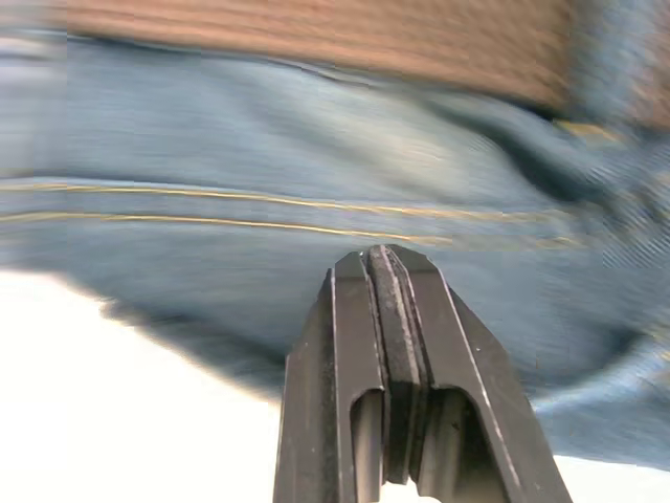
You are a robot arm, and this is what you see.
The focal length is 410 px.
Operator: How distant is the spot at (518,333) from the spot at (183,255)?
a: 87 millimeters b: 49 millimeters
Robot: a
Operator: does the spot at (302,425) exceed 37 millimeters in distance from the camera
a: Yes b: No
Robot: a
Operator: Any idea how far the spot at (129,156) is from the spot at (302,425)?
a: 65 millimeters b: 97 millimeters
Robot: b
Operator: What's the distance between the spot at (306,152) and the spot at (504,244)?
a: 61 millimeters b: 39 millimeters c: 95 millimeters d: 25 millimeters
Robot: a
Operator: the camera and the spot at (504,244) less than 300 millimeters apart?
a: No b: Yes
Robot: b
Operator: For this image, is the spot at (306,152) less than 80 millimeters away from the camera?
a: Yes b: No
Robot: b
